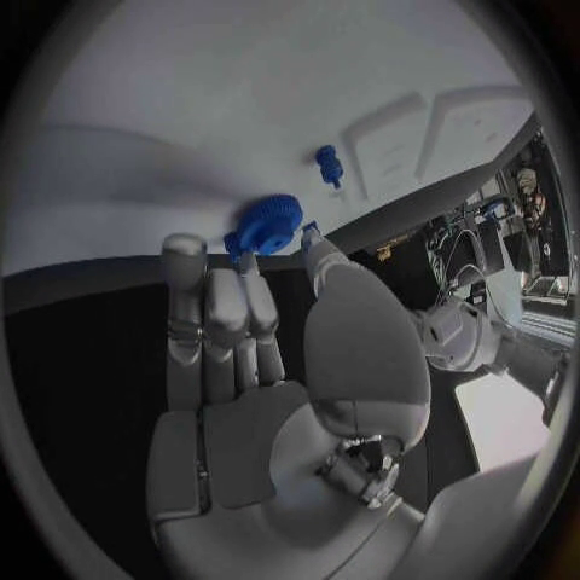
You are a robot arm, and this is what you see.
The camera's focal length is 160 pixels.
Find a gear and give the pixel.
(270,225)
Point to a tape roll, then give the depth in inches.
There isn't a tape roll in this view.
